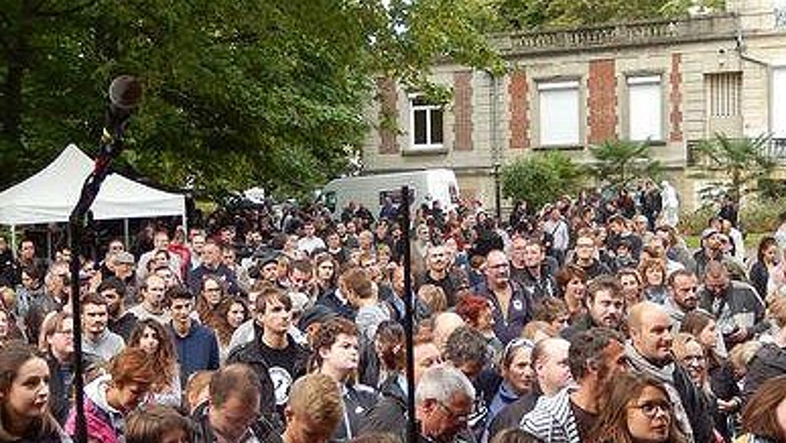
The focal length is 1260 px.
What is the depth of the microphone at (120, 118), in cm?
319.8
